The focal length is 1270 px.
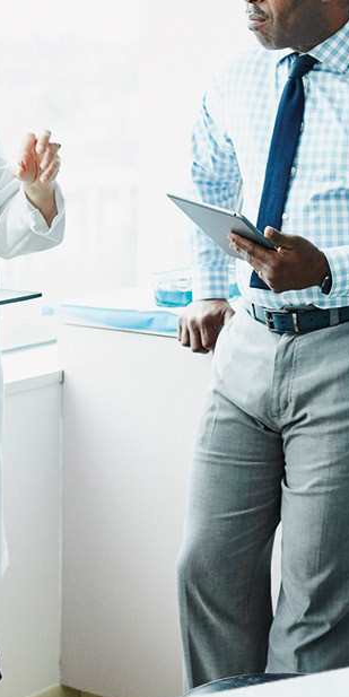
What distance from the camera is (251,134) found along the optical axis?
2132 mm

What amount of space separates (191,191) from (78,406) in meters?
0.60

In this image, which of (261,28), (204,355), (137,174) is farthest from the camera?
(137,174)

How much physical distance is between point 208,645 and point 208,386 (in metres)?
0.53

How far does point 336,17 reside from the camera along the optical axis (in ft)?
6.69

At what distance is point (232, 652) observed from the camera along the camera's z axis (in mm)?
2234

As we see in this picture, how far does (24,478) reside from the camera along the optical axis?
8.81ft

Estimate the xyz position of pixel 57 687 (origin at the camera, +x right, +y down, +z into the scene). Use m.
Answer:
(-0.26, 0.74, 2.86)

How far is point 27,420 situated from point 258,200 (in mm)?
823

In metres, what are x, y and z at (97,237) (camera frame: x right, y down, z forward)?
(-0.20, -0.28, 3.23)

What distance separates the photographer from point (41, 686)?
9.25 feet

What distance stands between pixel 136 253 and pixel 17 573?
913 millimetres

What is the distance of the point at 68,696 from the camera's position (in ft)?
9.44

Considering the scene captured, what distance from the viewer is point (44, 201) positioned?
2069 millimetres

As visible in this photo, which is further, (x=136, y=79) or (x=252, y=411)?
(x=136, y=79)

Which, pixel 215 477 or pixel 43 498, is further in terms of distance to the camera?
pixel 43 498

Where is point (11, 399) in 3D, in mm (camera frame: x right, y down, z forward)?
(-332, 103, 2605)

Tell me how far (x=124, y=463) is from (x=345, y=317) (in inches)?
32.7

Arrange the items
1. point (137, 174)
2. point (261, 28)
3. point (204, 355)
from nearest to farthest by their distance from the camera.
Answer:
point (261, 28)
point (204, 355)
point (137, 174)

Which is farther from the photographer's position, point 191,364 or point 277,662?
point 191,364

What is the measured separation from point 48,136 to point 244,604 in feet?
2.85

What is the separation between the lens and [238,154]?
2.19m

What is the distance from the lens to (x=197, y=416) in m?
2.59
